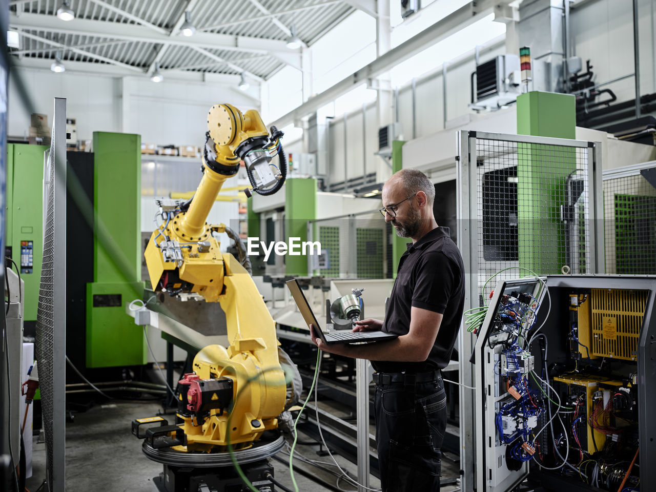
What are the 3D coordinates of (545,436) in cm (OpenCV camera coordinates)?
(116, 102, 292)

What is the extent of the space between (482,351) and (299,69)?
10.3 metres

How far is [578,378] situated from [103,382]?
4.79m

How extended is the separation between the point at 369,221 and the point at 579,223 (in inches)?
159

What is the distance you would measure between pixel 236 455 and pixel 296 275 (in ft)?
13.1

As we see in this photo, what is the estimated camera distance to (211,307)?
4.36m

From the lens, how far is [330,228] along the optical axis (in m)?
7.39

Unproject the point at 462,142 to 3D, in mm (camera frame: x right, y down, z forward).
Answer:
(666, -511, 2707)

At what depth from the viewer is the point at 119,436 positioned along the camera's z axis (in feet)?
15.2

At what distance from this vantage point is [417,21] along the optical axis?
8352mm

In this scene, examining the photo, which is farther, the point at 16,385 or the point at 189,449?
the point at 189,449

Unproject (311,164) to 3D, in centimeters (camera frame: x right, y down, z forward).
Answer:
(-34, -172, 1160)

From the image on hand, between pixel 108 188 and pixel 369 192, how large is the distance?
3893 mm

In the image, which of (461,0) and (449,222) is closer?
(449,222)

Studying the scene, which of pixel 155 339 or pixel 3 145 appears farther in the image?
pixel 155 339

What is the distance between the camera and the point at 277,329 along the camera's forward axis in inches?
261

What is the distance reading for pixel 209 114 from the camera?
3.17m

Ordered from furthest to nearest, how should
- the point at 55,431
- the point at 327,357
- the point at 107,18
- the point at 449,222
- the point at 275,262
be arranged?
the point at 107,18, the point at 275,262, the point at 327,357, the point at 449,222, the point at 55,431

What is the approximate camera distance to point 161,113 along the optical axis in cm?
1337

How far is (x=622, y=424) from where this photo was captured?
8.84 ft

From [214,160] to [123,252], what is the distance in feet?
10.1

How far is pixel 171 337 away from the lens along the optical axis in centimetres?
509

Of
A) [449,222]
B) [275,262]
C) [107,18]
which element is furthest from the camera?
[107,18]
